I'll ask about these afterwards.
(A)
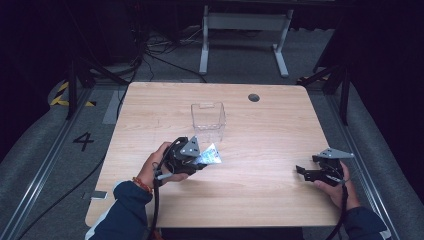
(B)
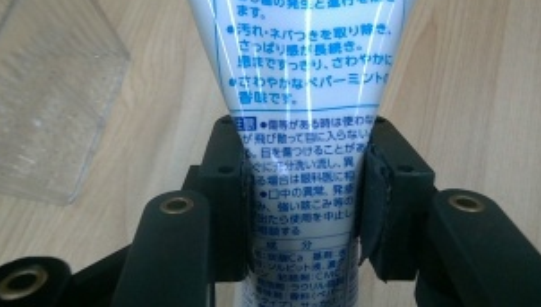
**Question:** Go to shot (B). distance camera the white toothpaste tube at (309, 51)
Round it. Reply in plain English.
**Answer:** Somewhere near 8 cm.

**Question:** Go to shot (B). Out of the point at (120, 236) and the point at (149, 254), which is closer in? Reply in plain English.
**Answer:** I'd say the point at (149, 254).

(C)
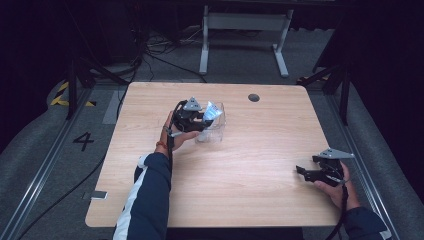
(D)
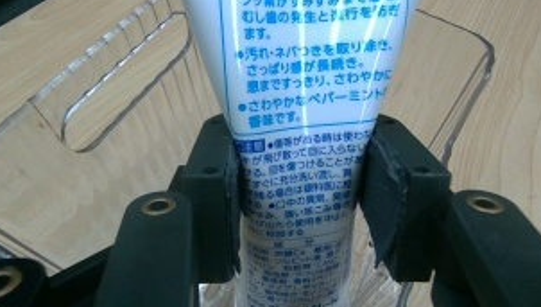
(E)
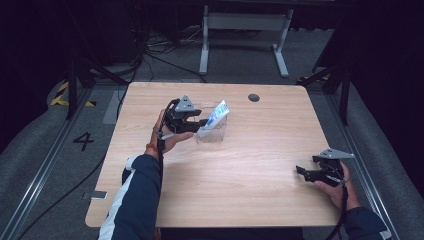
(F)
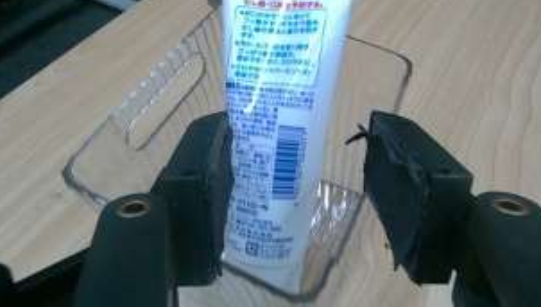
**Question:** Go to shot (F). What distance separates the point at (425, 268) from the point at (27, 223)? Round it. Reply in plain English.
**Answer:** Roughly 26 cm in a straight line.

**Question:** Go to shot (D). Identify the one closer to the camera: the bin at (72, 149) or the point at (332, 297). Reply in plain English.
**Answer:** The point at (332, 297), by the look of it.

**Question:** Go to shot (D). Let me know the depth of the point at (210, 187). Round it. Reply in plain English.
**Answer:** Its depth is about 8 cm.

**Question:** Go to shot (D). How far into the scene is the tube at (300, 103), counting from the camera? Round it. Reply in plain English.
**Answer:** 9 cm from the camera.

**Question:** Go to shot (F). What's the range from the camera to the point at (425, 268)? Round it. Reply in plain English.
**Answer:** Around 8 cm.

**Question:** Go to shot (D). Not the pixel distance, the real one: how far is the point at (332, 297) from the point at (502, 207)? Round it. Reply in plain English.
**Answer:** My estimate is 5 cm.

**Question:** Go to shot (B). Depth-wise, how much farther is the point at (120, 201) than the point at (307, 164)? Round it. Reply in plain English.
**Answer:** The point at (120, 201) sits 11 cm further back.

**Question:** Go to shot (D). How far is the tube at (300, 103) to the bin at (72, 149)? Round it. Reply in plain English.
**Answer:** approx 18 cm

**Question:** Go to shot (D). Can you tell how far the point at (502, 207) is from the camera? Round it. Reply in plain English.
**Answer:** Roughly 7 cm from the viewpoint.

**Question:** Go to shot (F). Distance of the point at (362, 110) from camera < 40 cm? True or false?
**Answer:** True

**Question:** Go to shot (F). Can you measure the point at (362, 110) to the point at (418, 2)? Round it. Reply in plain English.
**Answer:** Close to 23 cm.

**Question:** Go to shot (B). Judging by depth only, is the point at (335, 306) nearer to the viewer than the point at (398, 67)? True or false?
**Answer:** True

